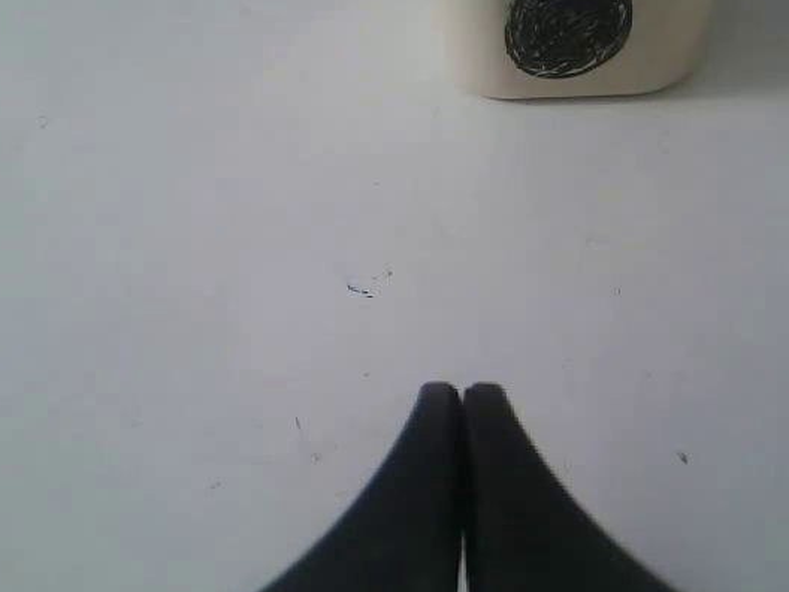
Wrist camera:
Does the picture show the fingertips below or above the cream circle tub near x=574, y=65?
below

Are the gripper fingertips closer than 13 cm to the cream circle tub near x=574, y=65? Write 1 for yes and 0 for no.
0

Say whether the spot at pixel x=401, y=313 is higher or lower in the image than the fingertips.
higher

